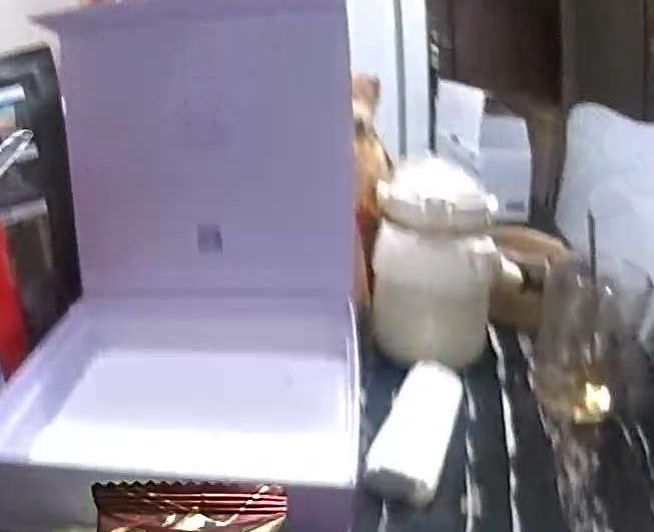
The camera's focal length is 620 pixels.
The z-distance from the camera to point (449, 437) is 40.1 cm.
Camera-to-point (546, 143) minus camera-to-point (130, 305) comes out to 60.0 cm.
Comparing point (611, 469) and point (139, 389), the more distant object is point (139, 389).
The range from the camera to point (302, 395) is 45.1 cm.
